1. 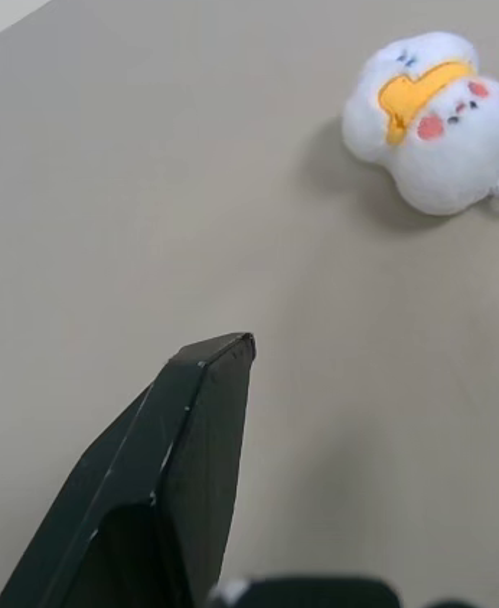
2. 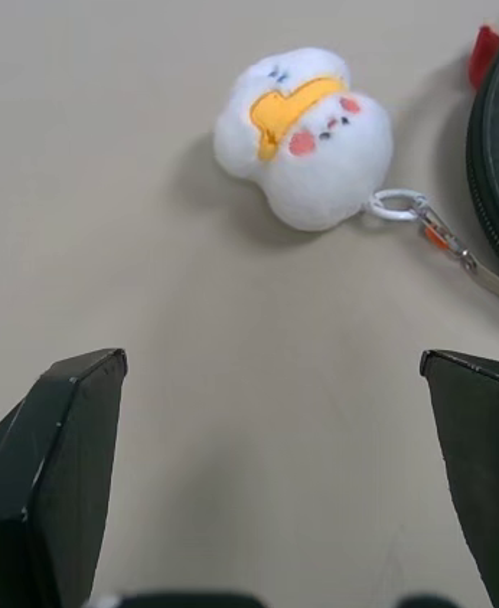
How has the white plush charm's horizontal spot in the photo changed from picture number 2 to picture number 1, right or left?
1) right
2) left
1)
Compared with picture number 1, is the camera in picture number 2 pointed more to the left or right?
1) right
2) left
1)
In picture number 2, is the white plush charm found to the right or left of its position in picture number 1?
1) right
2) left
2)
